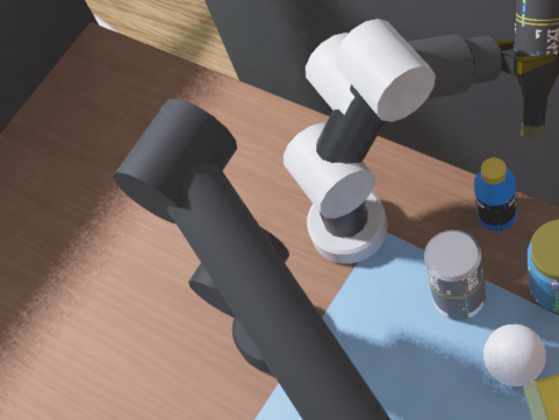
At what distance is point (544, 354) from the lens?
1154 mm

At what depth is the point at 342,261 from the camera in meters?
1.310

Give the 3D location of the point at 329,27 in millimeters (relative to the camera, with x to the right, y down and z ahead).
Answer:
(86, -314, 1737)

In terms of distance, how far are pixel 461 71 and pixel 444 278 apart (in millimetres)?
247

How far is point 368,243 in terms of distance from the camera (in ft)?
4.230

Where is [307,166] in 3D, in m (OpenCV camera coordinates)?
(0.033, -0.050, 1.183)

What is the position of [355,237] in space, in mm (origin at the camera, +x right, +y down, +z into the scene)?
(97, 36, 1295)

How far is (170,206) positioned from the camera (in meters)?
0.905

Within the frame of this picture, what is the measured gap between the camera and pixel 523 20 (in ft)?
4.040

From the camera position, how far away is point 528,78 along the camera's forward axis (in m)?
1.258

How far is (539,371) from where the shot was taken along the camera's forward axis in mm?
1152

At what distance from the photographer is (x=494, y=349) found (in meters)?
1.152

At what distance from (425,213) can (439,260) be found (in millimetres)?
182

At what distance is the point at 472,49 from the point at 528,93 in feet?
0.397

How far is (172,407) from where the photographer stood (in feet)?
4.199
